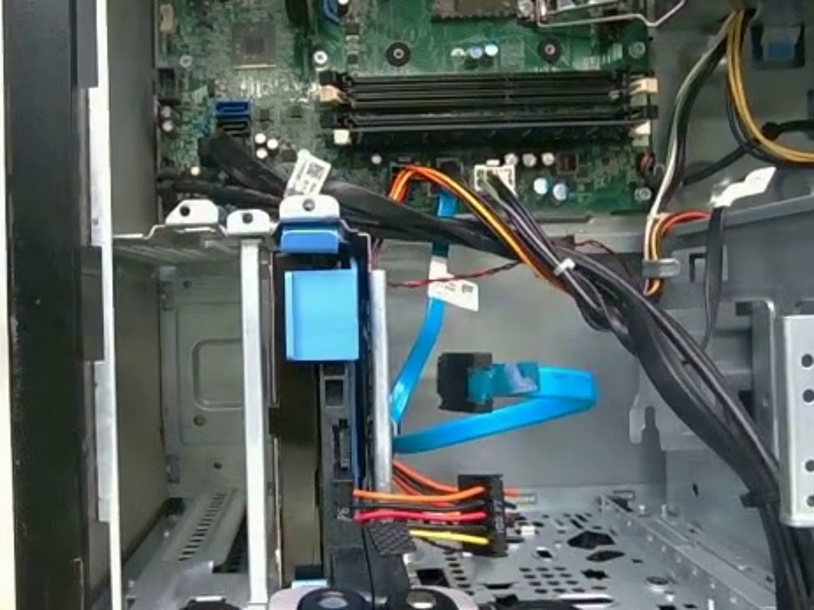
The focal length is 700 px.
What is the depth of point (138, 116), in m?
0.313
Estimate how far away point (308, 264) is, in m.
0.206
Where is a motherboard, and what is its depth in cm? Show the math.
Pixel: (352, 23)
Opposite edges: (157, 36), (649, 36)
Apparent size = 649 − 157 = 492 px
Physical size ≈ 24.5 cm
Distance = focal length × physical size ÷ apparent size = 700 × 24.5 ÷ 492 = 34.9 cm
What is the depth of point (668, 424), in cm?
30.0
